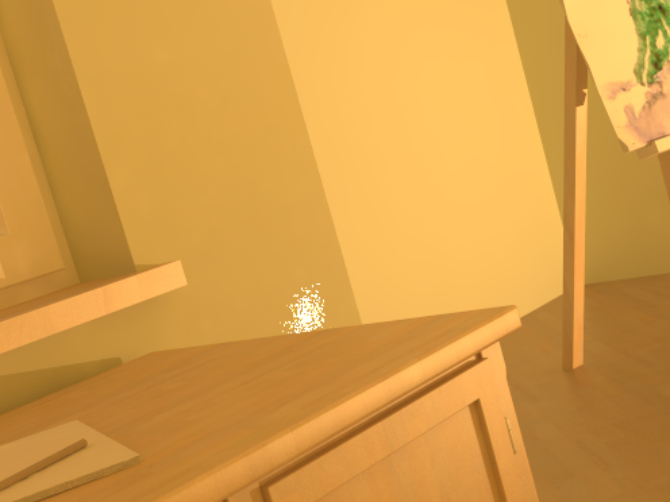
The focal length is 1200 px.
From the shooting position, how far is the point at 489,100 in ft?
16.8

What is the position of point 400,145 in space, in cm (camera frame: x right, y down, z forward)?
(25, -41, 463)

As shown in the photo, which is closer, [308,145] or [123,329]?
[123,329]

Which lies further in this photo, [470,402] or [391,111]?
[391,111]

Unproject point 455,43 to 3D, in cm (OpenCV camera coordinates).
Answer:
(50, -86, 498)

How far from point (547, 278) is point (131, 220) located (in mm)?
3598

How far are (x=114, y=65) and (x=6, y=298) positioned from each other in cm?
40

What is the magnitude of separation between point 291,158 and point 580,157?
5.70 ft

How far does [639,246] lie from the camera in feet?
17.0

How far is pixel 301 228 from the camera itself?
7.08ft

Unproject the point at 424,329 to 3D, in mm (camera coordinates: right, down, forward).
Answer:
(104, 92, 1384)

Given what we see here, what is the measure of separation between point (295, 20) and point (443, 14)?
0.89 m

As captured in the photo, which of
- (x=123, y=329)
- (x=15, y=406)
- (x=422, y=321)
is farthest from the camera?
(x=123, y=329)

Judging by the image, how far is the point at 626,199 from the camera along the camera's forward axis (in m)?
5.16

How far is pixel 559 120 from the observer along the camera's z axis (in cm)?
528

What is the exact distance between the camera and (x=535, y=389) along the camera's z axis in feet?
12.6

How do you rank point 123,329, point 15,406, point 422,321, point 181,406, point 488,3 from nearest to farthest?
point 181,406 < point 422,321 < point 15,406 < point 123,329 < point 488,3

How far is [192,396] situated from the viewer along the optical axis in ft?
4.54

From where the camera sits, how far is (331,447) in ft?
3.80

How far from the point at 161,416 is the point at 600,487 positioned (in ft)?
5.60

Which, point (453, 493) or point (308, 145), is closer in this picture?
point (453, 493)

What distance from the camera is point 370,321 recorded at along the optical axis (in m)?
4.37

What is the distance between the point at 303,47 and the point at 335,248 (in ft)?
7.25
